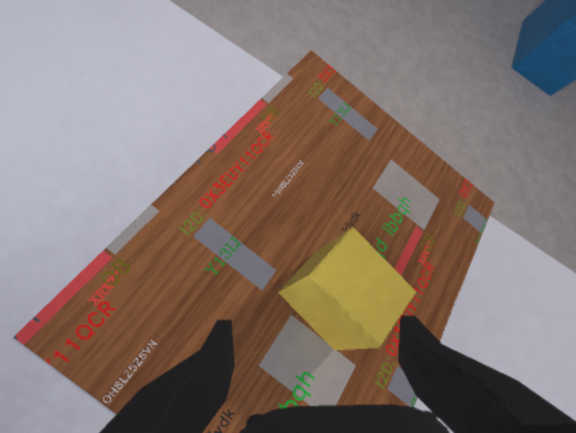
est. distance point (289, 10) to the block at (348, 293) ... 175cm
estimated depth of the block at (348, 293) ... 22cm
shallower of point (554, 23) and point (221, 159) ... point (221, 159)
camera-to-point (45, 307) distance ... 22cm
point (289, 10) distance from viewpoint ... 167cm
